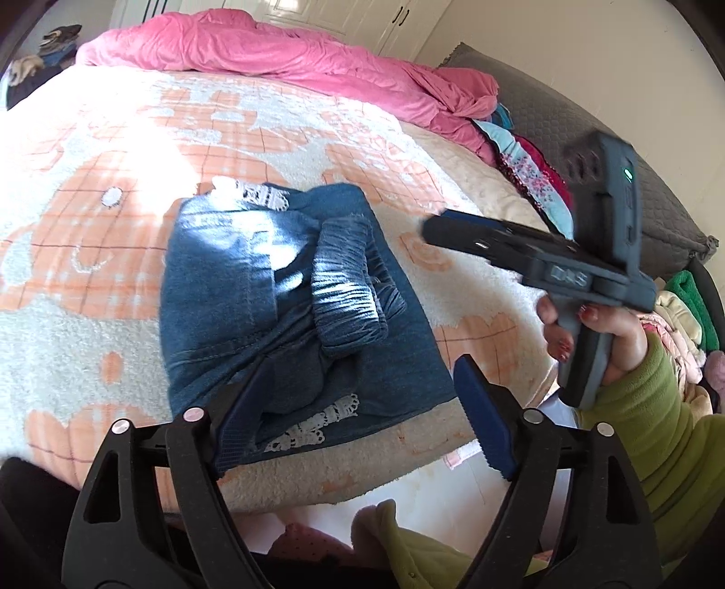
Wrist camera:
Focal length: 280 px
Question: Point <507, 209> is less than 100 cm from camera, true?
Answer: Yes.

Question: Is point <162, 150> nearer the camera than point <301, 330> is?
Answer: No.

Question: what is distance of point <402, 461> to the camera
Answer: Approximately 18.4 cm.

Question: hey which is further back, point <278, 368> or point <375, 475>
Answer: Point <375, 475>.

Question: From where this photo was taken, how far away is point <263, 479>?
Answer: Approximately 13.6 cm.

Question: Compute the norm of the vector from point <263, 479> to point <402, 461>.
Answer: Approximately 10.5 cm.

